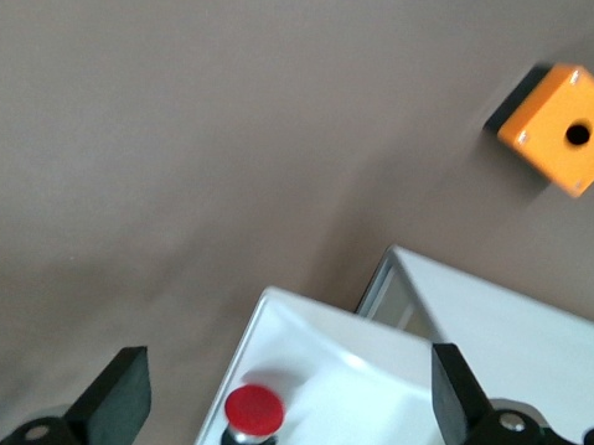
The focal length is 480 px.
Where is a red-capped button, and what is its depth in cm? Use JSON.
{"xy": [253, 407], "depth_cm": 29.2}
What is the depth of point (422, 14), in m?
0.396
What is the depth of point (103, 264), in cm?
44.0
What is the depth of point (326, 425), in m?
0.321
